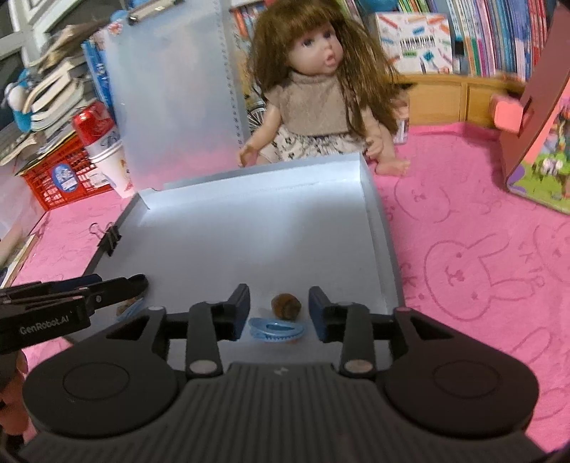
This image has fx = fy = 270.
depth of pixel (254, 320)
Along the camera's viewing axis, pixel (254, 320) is 7.0 inches out.
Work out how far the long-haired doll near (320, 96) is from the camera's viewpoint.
From the look of it, the long-haired doll near (320, 96) is 11.1 inches from the camera.
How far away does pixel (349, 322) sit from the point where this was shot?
From the lens, pixel (349, 322) is about 3.1 inches away.
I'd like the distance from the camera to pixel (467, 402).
The distance between the lens and pixel (467, 402) is 1.4 inches.
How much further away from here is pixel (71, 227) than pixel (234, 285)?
Behind pixel (234, 285), at a greater camera distance, sits pixel (71, 227), by 6.8 inches.
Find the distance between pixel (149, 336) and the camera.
Measured from the camera, pixel (149, 336) is 2.6 inches away.
